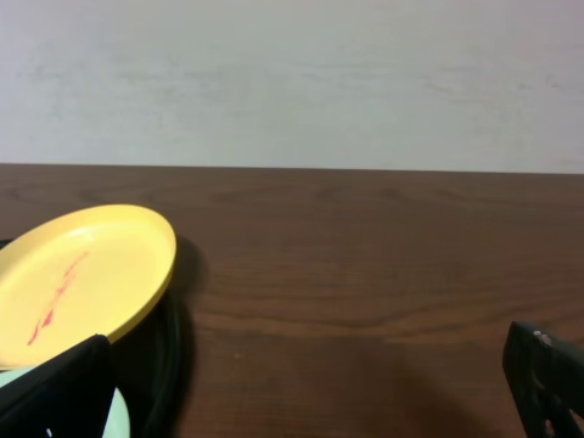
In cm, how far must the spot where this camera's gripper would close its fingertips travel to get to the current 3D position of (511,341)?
4.9

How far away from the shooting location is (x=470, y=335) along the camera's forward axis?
1.060 ft

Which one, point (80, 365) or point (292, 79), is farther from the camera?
point (292, 79)

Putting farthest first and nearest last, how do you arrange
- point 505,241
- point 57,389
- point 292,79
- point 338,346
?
point 292,79
point 505,241
point 338,346
point 57,389

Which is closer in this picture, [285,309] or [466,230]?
[285,309]

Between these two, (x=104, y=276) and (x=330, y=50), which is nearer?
(x=104, y=276)

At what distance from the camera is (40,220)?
19.32 inches

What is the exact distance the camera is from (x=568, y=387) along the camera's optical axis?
0.068m

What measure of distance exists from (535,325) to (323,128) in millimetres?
376

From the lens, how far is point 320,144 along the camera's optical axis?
59.7 cm

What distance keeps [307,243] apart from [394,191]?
0.589 feet

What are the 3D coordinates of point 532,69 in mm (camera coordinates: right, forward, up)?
(324, 521, 201)

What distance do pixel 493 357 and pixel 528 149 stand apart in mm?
398

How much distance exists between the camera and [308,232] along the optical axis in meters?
0.460

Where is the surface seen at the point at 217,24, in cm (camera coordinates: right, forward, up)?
(-9.9, 52.0, 25.6)

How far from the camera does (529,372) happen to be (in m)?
0.078

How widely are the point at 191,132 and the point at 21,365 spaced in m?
0.397

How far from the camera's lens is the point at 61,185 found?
57.6cm

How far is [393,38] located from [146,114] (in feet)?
1.208

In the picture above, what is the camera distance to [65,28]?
534mm

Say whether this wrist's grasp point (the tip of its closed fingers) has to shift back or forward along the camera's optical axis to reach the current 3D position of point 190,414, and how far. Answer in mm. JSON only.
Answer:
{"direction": "forward", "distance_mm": 172}

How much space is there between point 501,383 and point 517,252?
0.187 m

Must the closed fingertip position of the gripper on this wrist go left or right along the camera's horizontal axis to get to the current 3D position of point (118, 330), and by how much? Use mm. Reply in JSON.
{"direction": "left", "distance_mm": 126}

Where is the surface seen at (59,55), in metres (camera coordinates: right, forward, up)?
(-0.327, 0.554, 0.230)

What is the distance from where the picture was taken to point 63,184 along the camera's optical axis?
0.580m

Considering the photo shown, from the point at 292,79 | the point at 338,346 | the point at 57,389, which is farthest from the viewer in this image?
the point at 292,79

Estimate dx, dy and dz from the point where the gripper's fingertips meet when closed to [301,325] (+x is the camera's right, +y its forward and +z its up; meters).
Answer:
(0.007, 0.241, -0.056)
